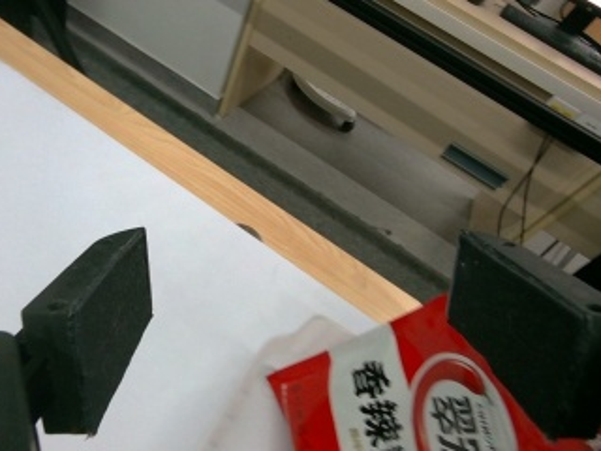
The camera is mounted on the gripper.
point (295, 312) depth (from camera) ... 0.42 meters
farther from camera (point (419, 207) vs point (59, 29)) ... point (419, 207)
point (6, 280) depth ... 0.32 meters
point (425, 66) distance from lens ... 1.26 meters
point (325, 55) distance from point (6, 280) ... 1.25 meters
